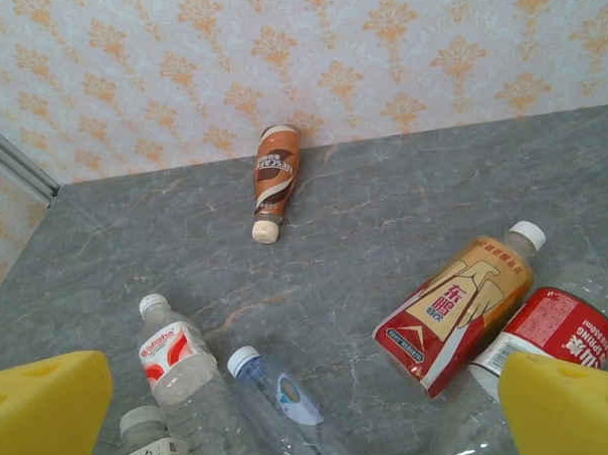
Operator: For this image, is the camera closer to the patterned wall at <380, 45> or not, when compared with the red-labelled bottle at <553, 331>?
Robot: no
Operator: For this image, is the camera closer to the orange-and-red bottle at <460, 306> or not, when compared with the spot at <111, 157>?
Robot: yes
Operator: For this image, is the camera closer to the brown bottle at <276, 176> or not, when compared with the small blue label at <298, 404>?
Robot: no
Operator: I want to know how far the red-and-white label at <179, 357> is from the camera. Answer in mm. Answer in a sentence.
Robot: The red-and-white label at <179, 357> has a depth from the camera of 382 millimeters.
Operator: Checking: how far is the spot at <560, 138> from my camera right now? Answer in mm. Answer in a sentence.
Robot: From the viewpoint of this photo, the spot at <560, 138> is 463 millimeters away.
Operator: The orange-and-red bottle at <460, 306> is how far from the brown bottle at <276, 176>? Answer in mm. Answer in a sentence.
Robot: The vector from the brown bottle at <276, 176> to the orange-and-red bottle at <460, 306> has a length of 282 millimeters.
